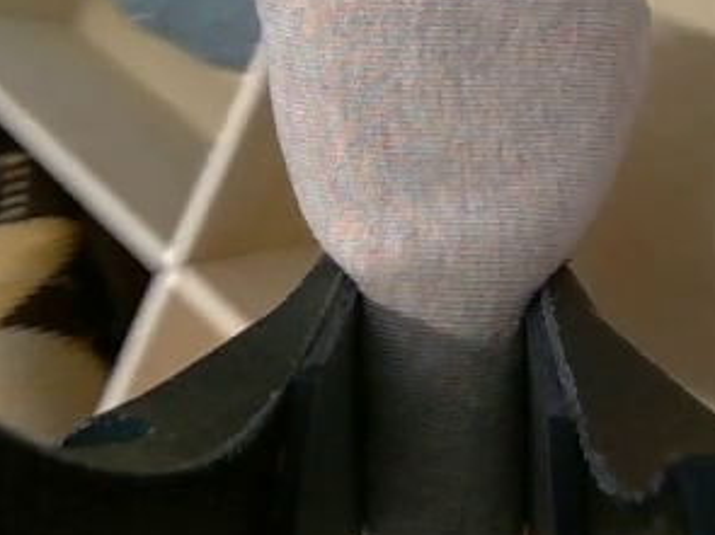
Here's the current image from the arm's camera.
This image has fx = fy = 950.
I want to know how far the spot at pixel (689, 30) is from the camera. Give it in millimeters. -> 170 mm.
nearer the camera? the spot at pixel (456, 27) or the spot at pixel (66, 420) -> The spot at pixel (456, 27).
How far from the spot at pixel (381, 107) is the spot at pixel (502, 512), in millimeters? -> 57 mm.
